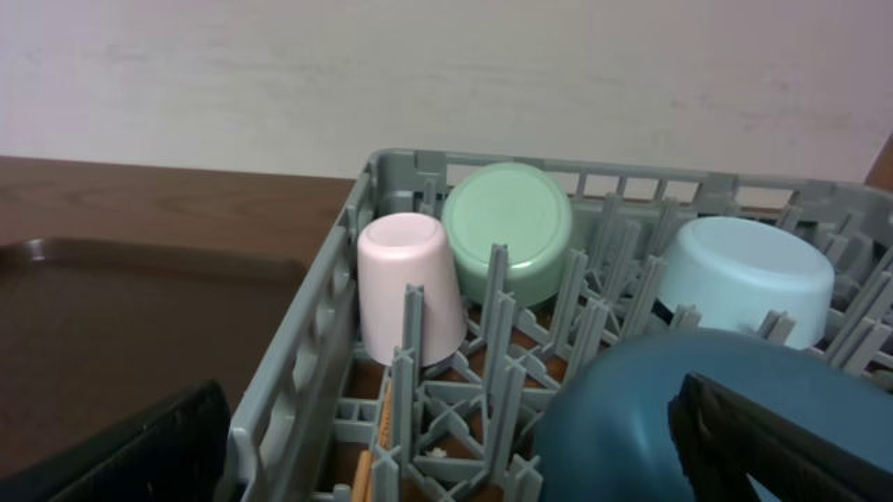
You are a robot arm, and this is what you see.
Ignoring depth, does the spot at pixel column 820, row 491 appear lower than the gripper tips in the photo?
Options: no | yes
yes
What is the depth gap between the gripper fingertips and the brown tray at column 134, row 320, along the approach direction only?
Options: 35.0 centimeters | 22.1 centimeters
22.1 centimeters
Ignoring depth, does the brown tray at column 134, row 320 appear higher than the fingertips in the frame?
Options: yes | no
yes
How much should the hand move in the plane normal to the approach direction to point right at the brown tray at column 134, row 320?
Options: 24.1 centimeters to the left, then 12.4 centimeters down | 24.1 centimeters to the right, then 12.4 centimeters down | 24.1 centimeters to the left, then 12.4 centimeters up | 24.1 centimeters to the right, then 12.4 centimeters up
24.1 centimeters to the left, then 12.4 centimeters down
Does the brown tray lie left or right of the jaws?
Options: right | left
left
